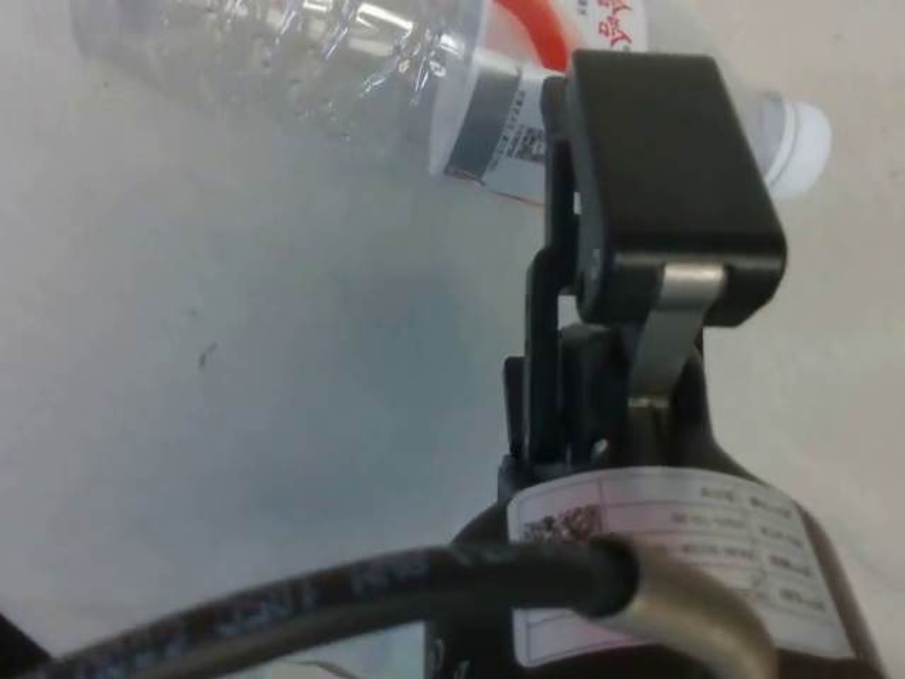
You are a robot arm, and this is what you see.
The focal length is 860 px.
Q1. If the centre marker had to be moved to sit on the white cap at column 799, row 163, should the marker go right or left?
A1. right

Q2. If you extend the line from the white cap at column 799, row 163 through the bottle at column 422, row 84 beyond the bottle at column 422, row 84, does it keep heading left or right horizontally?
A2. left

